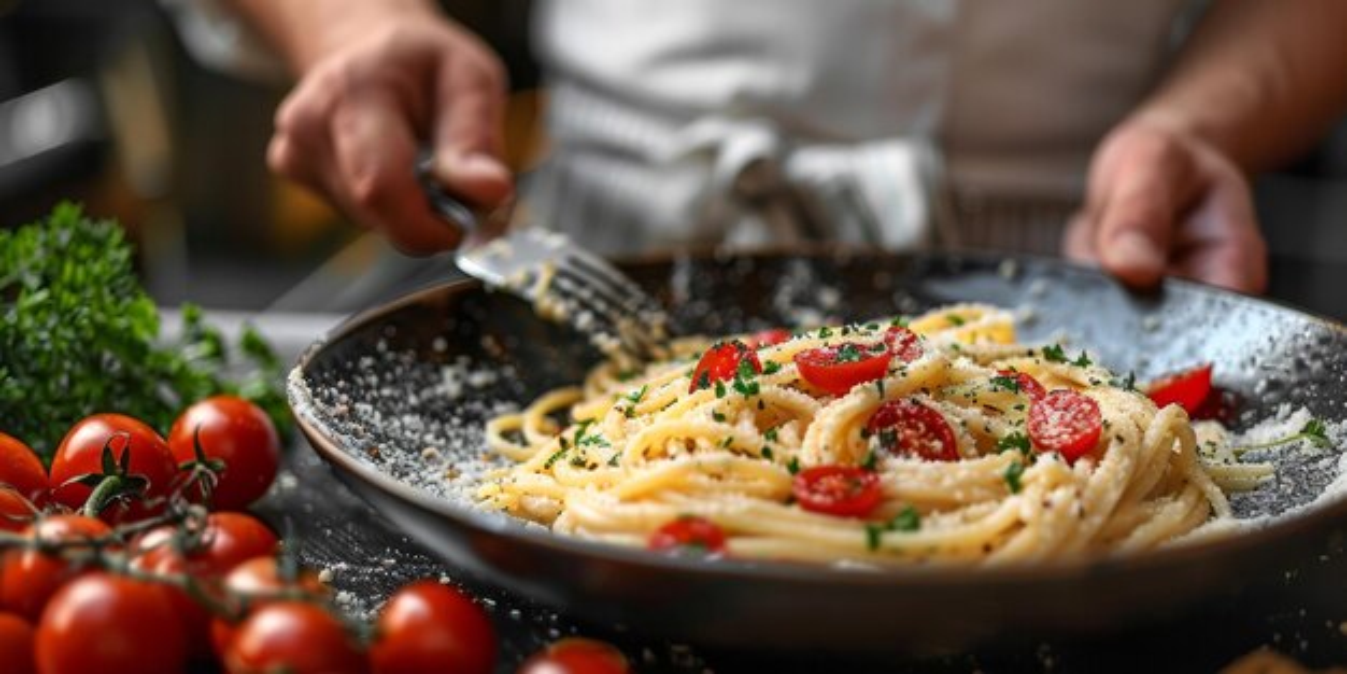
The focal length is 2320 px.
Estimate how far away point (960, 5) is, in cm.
82.6
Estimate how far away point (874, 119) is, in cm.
84.3
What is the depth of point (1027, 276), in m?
0.704
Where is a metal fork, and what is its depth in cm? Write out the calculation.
Location: (554, 276)
Edge pixels: (416, 173), (668, 352)
Size in the image = sqrt((668 - 416)^2 + (352 - 173)^2) = 309 px
Physical size ≈ 9.0 cm
Distance from the camera = focal length * physical size / size in the image = 2320 * 9.0 / 309 = 67.6 cm
